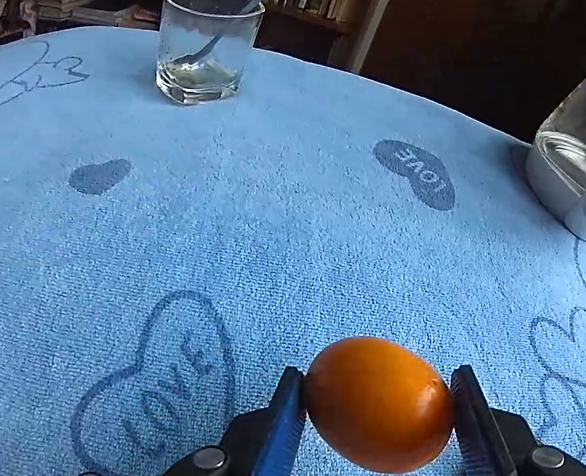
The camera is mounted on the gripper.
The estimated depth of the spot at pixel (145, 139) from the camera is 9.6 in.
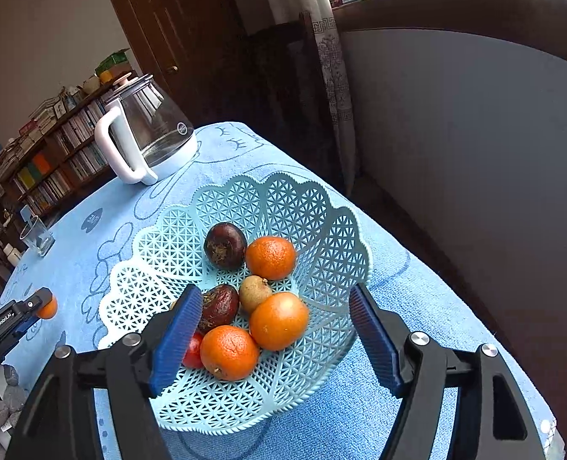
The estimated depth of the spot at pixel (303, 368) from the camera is 5.2 in.
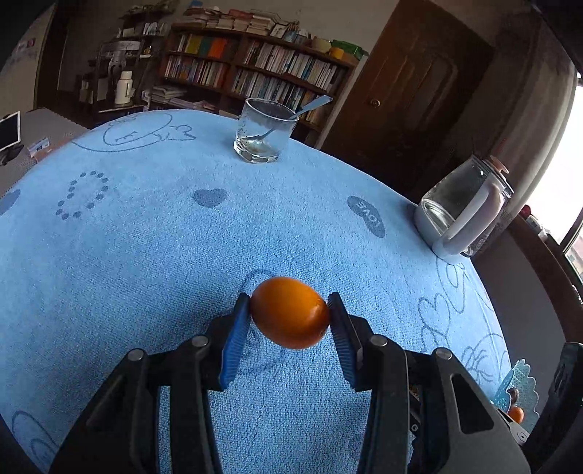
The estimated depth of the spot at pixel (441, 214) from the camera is 14.3 in.
